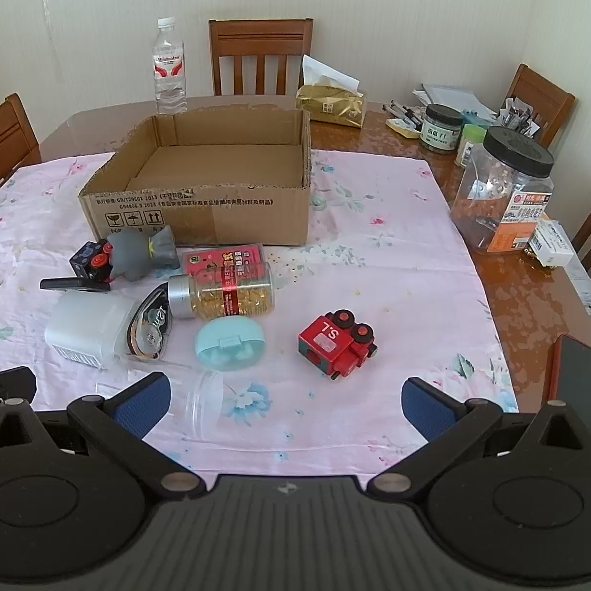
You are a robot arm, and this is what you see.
Operator: How broad is the red toy train at pixel x=337, y=343, in inches?
Robot: about 2.0 inches
Operator: Depth reading at the red toy train at pixel x=337, y=343, in inches?
Robot: about 11.2 inches
